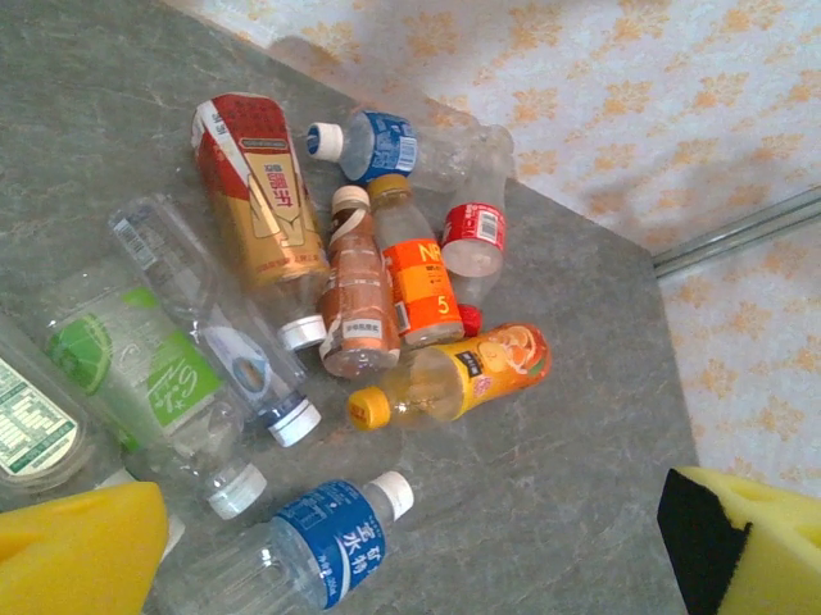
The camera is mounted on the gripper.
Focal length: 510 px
(1) Would the red-labelled bottle seen at (263, 192) mostly fit inside a crop of the image's left half?
Solution: Yes.
(2) With x increasing toward the image's left edge, which of the blue-labelled bottle seen at (314, 545) or the yellow-capped orange bottle seen at (475, 372) has the smaller x?
Solution: The yellow-capped orange bottle.
(3) Dragging the mouse pointer from the blue-labelled bottle seen at (314, 545) to the yellow-capped orange bottle seen at (475, 372) in this image, which way would it move, right or left?
Solution: Right.
